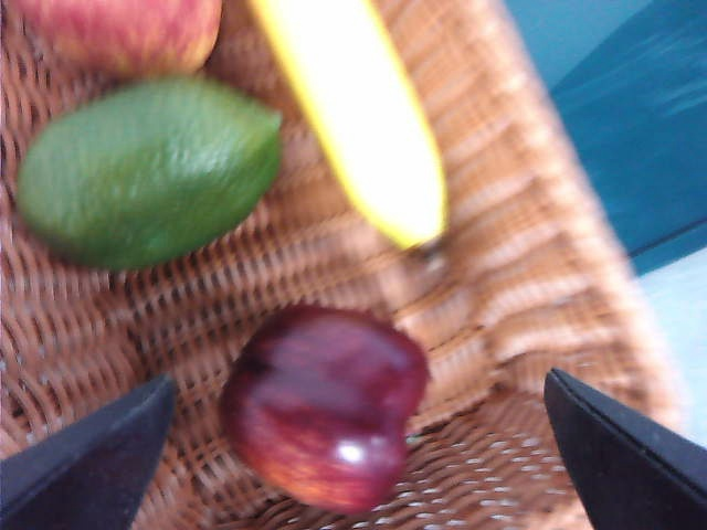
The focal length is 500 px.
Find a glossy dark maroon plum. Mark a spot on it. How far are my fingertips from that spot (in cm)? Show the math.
Where the fingertips would meet: at (365, 386), depth: about 12.3 cm
Glossy dark maroon plum: at (325, 387), depth: about 14.6 cm
Ahead = object depth - fingertip depth = 14.6 - 12.3 = 2.3 cm
Right of the fingertips: about -1.2 cm
Down from the fingertips: about 0.6 cm
Distance = sqrt(ahead^2 + right^2 + down^2) = sqrt(2.3^2 + (-1.2)^2 + 0.6^2) = 2.7 cm
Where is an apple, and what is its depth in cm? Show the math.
Pixel: (118, 38)
Edge pixels: (42, 38), (215, 38)
Apparent span = 215 - 42 = 173 px
Physical span: about 5.5 cm
Distance from the camera = focal length * physical span / apparent span = 500 * 5.5 / 173 = 15.9 cm
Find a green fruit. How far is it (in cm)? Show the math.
Pixel: (152, 170)
Edge pixels: (30, 226), (279, 116)
Apparent span = sqrt((279 - 30)^2 + (226 - 116)^2) = 272 px
Physical span: about 8.7 cm
Distance from the camera = focal length * physical span / apparent span = 500 * 8.7 / 272 = 16.0 cm
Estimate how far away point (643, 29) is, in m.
0.257
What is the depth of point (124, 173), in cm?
15.1
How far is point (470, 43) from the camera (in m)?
0.178
